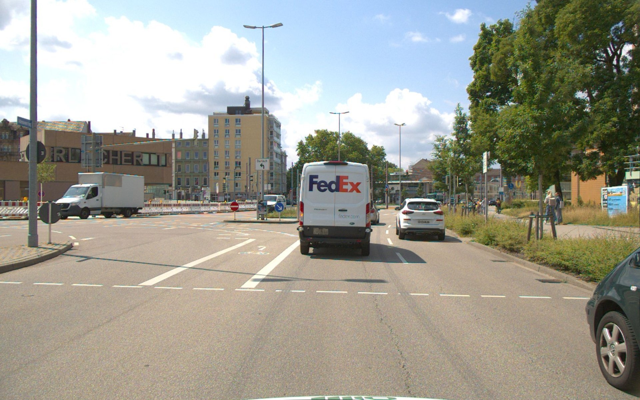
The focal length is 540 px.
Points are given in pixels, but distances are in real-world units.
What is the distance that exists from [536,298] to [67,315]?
703cm

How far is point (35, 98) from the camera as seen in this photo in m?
14.3

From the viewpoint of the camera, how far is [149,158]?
5806 centimetres

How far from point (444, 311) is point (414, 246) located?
11.0 m

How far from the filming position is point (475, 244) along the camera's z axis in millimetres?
19714

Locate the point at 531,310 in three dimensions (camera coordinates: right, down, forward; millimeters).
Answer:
(3008, 1584, 7852)

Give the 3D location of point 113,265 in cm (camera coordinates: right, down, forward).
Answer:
(-471, 146, 1198)

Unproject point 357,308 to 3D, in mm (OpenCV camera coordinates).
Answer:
(466, 1535, 7777)

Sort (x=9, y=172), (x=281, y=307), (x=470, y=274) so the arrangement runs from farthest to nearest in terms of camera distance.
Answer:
(x=9, y=172)
(x=470, y=274)
(x=281, y=307)

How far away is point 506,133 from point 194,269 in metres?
9.35

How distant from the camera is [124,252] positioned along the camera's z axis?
14733mm

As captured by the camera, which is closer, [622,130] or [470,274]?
[470,274]

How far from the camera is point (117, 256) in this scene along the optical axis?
14.0 meters

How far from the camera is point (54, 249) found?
14178 mm

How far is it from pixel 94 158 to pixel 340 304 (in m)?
38.1

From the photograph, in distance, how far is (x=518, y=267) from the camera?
1302 cm

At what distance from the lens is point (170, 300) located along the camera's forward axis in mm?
8240

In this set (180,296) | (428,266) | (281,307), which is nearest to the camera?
(281,307)

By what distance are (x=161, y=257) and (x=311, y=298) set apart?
6751 mm

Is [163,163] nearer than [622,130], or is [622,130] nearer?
[622,130]

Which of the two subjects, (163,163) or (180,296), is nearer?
(180,296)

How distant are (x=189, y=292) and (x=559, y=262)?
8211 millimetres

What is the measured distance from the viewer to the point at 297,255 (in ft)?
49.4
